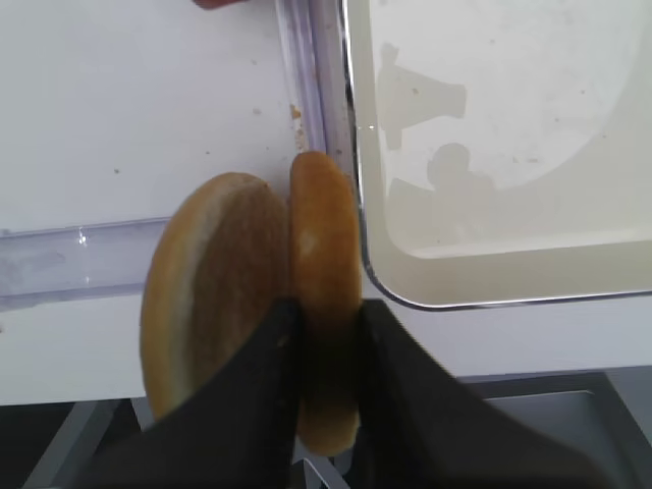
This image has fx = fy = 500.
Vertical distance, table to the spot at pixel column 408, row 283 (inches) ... 0.7
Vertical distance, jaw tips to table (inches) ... 3.7
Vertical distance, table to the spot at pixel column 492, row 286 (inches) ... 0.8
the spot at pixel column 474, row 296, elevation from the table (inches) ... 0.9
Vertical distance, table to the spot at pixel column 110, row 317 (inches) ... 0.0
